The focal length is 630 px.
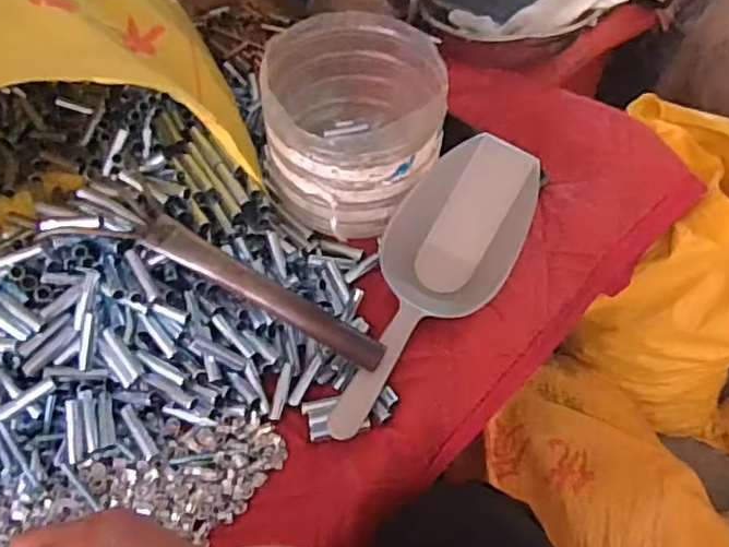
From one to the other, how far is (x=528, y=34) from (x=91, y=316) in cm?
51.7

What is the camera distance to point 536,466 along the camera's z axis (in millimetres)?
759

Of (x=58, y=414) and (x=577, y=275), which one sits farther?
(x=577, y=275)

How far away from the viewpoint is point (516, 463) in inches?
30.27

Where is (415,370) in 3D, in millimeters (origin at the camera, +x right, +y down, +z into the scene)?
(41, 79, 515)

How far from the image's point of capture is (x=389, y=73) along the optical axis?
60.9 cm

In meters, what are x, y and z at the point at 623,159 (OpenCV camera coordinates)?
(0.260, -0.114, 0.632)

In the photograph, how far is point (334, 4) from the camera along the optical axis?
0.725m

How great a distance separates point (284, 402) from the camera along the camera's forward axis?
1.677 feet

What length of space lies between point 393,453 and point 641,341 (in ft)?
1.449

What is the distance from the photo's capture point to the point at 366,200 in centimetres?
54.0

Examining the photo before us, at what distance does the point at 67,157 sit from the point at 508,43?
18.72 inches

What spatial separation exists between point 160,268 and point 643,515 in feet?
1.926

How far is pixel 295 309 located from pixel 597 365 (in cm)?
50.4

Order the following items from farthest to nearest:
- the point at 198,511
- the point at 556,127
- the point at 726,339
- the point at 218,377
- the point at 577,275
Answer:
the point at 726,339
the point at 556,127
the point at 577,275
the point at 218,377
the point at 198,511

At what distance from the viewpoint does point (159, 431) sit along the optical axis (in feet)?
1.657

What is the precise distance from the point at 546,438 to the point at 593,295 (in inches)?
9.40

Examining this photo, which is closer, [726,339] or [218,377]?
[218,377]

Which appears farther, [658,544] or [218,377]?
[658,544]

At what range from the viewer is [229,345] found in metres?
0.527

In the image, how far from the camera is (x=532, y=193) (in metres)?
0.556

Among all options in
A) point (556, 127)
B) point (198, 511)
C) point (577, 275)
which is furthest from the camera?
point (556, 127)

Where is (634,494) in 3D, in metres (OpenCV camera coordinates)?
(0.311, 0.254, 0.724)
